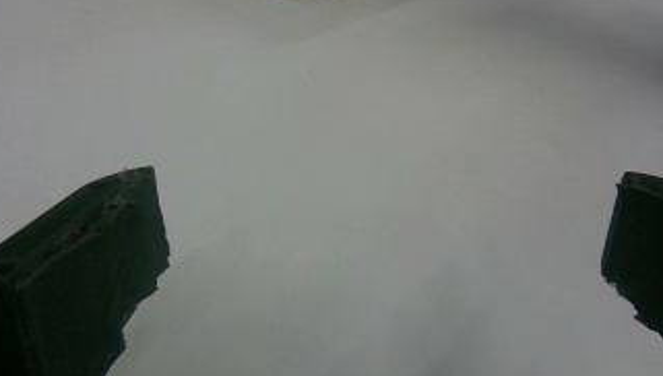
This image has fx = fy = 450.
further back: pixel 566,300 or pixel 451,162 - pixel 451,162
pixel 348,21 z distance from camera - 314mm
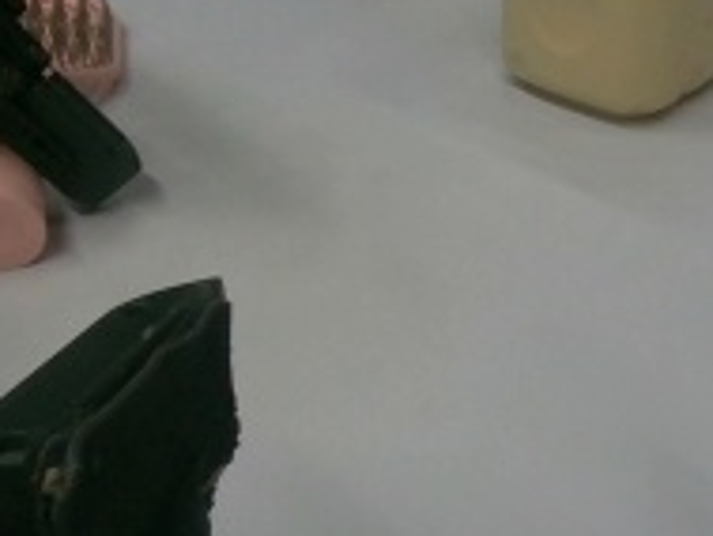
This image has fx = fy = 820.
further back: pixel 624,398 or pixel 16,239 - pixel 16,239
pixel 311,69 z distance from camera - 381mm
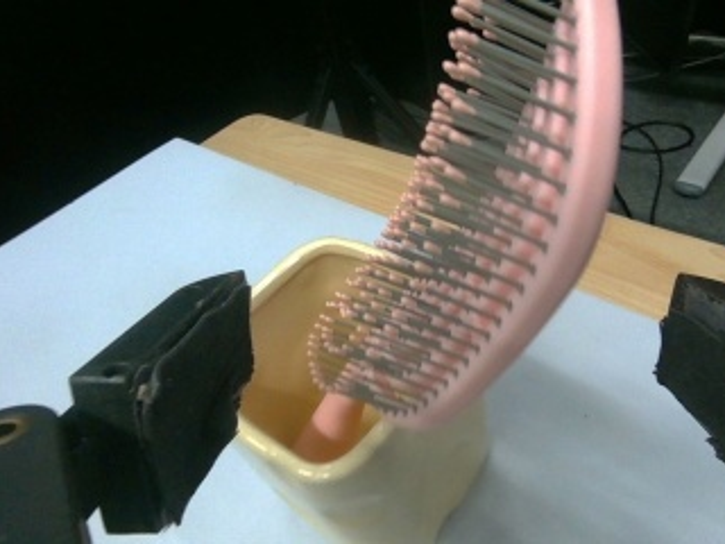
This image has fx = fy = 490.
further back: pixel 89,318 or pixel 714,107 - pixel 714,107
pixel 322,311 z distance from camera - 217mm
